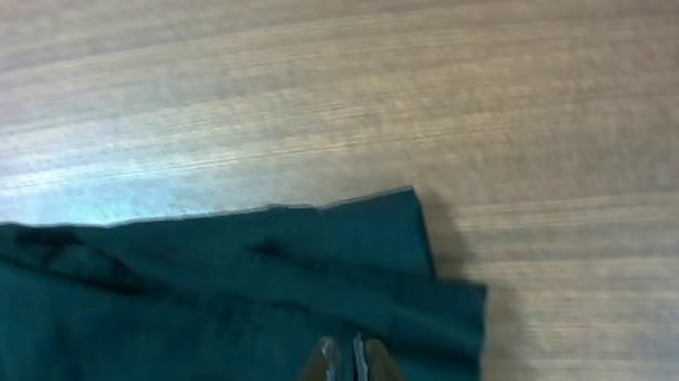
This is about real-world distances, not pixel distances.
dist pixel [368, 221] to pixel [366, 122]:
5.5 cm.
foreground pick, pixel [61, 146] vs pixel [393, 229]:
Pixel [393, 229].
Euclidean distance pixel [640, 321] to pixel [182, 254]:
19.9 cm.
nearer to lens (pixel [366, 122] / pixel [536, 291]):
Pixel [536, 291].
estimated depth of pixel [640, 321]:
19.7 cm.
